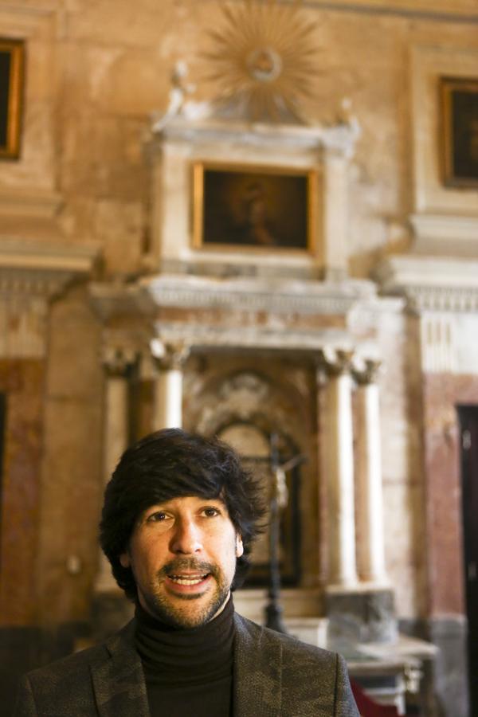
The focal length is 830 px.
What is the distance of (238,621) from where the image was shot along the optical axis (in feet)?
6.26

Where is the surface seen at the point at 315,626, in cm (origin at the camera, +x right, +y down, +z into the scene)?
(65, 226, 698)

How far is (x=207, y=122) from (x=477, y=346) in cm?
348

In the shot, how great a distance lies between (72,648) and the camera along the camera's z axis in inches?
292

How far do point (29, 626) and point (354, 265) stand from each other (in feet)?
15.2

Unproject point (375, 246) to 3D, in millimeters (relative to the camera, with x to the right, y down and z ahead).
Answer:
(1403, -1149, 8508)

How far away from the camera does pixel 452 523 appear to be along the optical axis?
803 centimetres

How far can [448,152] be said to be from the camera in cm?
866

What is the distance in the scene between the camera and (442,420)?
8195mm

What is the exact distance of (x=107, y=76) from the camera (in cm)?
830

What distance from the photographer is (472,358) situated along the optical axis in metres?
8.37

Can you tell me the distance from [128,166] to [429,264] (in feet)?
10.3

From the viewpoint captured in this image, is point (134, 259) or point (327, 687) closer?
point (327, 687)

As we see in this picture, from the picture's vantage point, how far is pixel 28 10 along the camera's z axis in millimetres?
8258

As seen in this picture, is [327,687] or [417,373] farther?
[417,373]

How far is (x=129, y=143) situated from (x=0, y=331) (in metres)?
2.25

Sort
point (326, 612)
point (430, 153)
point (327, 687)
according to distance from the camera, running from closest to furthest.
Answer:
point (327, 687) → point (326, 612) → point (430, 153)

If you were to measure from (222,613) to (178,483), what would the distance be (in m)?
0.31

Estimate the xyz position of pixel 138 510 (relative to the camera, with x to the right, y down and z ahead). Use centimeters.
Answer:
(-22, 34, 184)

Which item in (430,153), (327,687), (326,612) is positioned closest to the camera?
(327,687)

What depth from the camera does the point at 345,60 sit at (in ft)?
28.6

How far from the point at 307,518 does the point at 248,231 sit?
2746mm
